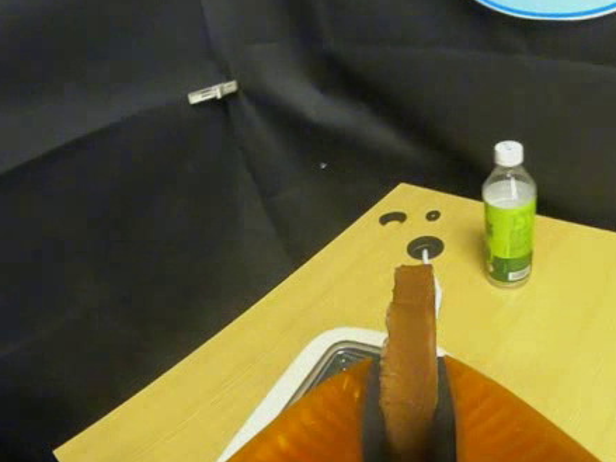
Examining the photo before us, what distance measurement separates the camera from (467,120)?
677 mm

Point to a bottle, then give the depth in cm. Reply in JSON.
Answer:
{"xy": [508, 212], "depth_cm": 48.2}

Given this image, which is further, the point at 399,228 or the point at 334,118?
the point at 334,118

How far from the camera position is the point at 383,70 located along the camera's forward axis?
0.73 meters

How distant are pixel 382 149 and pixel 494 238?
1.258 feet

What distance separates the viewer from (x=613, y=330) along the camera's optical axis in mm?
435

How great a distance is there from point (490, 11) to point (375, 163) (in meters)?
0.41

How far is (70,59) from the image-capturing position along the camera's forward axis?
25.97 inches

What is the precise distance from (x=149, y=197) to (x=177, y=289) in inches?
8.73

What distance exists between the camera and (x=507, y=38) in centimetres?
54.2

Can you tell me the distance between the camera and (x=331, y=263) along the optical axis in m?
0.69

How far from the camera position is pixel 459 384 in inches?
4.90

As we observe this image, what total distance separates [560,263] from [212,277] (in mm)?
676

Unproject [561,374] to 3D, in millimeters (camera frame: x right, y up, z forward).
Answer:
(256, -184, 413)

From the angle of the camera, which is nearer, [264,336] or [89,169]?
[264,336]

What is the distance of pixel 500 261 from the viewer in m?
0.53

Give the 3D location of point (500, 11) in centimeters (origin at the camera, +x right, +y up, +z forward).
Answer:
(25.1, 34.4, 52.1)

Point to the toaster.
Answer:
(330,364)

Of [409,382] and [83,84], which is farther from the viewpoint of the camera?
[83,84]
